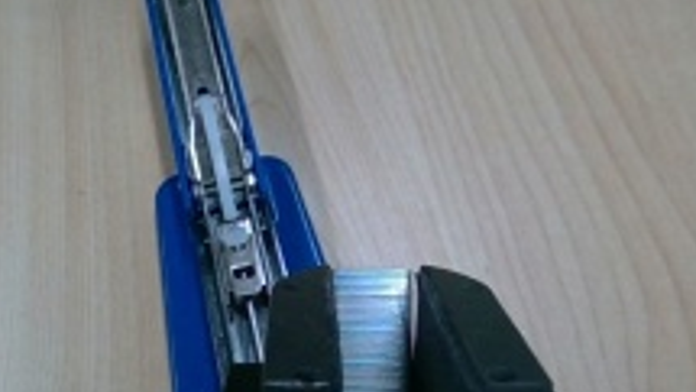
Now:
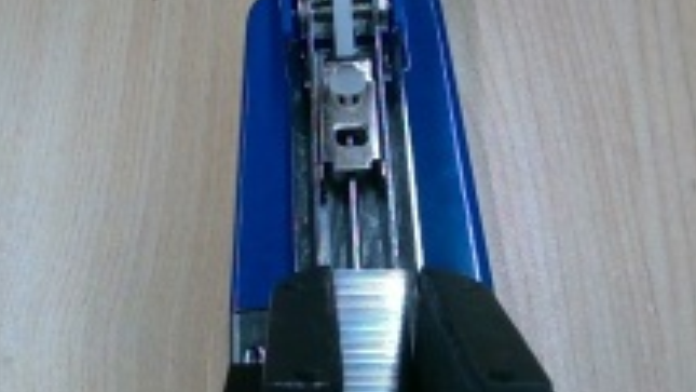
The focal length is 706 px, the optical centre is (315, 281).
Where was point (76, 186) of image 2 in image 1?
[38, 340]
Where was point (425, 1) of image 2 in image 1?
[281, 172]
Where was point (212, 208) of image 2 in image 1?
[148, 340]
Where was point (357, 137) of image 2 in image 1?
[249, 272]
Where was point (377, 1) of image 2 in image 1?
[247, 179]
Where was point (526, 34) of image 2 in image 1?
[356, 183]
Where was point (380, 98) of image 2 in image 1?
[260, 243]
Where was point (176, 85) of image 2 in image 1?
[107, 254]
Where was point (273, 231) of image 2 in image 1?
[198, 347]
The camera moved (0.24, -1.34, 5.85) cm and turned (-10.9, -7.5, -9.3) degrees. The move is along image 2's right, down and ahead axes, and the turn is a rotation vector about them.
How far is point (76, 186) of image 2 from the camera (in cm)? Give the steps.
Match in image 1: (38, 340)
Lens distortion: small
Corrected for the turn = (38, 340) rotated by (10.9, 7.5, 9.3) degrees = (143, 169)
Shift in x = 143 - 76 = 67 px
Pixels from centre = 143 - 315 = -172 px
Depth = (focal length * move right - pixels from centre * move ahead) / shift = (706 * 0.24 - (-172) * 5.85) / 67 = (169.44 - (-1006.2)) / 67 = 1175.64 / 67 = 17.5 cm
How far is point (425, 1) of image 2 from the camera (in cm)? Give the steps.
Match in image 1: (281, 172)
Lens distortion: small
Corrected for the turn = (281, 172) rotated by (10.9, 7.5, 9.3) degrees = (404, 32)
Shift in y = 32 - 1 = 31 px
Pixels from centre = 32 - 281 = -249 px
Depth = (focal length * move down - pixels from centre * move ahead) / shift = (706 * (-1.34) - (-249) * 5.85) / 31 = (-946.04 - (-1456.65)) / 31 = 510.61 / 31 = 16.5 cm
